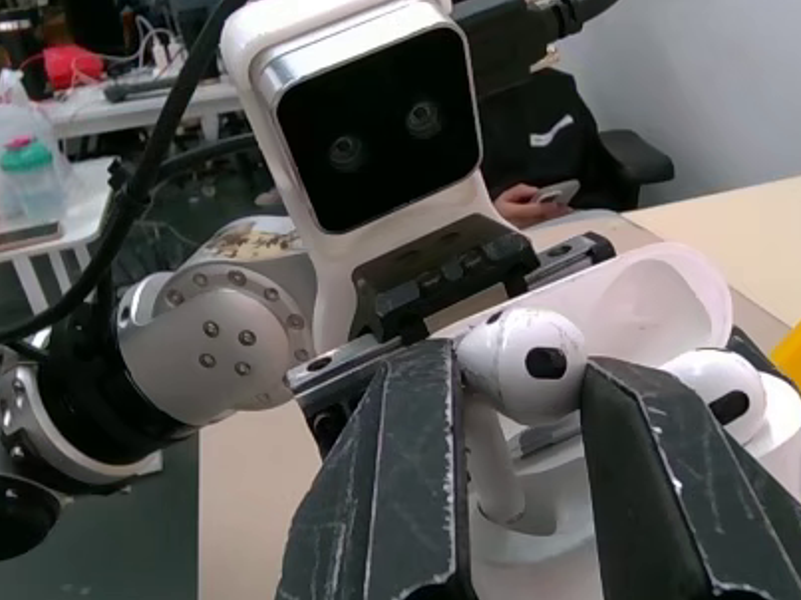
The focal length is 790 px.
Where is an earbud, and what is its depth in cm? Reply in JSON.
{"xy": [523, 358], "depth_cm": 9.7}
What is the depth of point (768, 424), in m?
0.115
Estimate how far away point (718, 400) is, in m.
0.110
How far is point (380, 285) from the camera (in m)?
0.167
